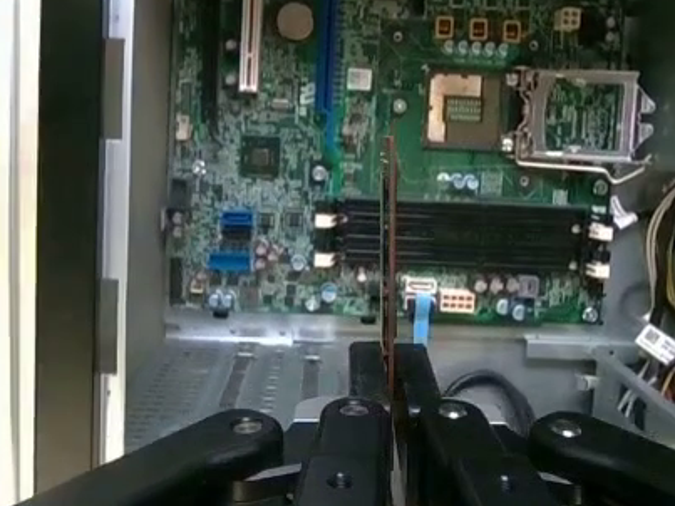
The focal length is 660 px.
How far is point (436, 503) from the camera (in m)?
0.103
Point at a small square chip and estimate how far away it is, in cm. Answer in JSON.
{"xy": [260, 151], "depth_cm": 36.5}
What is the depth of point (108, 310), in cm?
21.7
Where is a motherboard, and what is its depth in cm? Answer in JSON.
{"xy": [357, 15], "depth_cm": 36.1}
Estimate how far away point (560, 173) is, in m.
0.370
